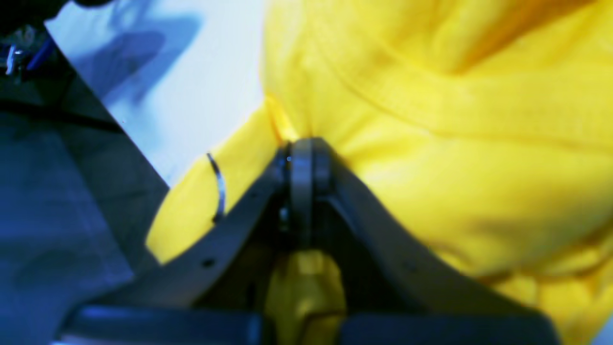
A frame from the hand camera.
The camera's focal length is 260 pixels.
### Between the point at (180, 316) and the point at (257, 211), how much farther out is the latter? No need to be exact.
4 centimeters, approximately.

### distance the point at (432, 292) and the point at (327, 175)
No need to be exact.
About 5 centimeters apart.

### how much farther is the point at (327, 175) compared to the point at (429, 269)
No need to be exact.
3 centimeters.

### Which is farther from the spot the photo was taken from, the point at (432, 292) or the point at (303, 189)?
Farther: the point at (303, 189)

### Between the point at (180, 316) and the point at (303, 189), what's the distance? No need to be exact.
The distance is about 6 centimeters.

